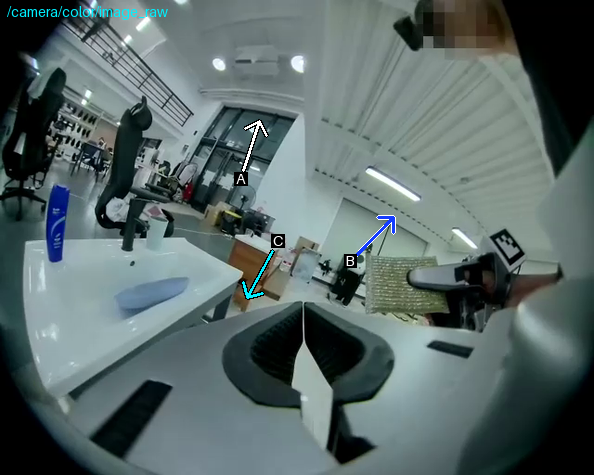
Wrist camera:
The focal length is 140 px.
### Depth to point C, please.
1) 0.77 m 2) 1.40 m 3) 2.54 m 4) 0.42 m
2

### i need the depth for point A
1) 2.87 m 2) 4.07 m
2

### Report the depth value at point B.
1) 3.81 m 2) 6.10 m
1

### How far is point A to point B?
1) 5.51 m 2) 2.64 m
1

